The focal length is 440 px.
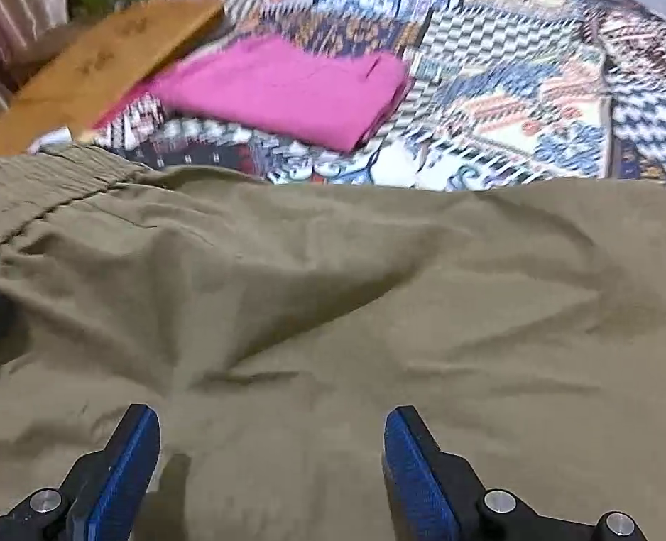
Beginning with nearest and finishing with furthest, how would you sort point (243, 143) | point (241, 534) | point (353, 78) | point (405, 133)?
point (241, 534) → point (405, 133) → point (243, 143) → point (353, 78)

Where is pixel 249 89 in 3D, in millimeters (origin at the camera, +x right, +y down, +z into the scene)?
(-78, -184, 411)

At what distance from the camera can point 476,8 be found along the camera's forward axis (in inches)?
19.59

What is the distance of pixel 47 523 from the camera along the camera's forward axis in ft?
0.18

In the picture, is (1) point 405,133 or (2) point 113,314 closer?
(2) point 113,314

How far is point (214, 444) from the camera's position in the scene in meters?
0.13

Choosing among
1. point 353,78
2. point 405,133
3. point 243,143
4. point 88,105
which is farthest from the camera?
point 88,105

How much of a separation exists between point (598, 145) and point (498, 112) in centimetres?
8.2

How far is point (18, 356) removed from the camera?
0.12 meters

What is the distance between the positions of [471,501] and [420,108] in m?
0.38

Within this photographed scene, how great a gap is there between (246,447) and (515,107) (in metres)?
0.31

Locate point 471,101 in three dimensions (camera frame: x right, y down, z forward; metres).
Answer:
(0.111, -0.133, 0.316)

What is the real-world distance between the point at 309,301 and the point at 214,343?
3.7cm

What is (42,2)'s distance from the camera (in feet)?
3.88

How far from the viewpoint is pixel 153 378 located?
0.14m

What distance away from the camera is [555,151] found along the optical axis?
11.22 inches

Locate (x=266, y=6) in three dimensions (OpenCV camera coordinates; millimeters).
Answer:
(-93, -442, 631)

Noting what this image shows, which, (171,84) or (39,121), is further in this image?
(39,121)

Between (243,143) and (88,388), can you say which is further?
(243,143)

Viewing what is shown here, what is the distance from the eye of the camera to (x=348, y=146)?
35.6cm

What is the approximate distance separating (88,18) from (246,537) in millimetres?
1391

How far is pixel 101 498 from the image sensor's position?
0.221 feet

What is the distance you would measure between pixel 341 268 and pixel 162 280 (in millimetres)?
66
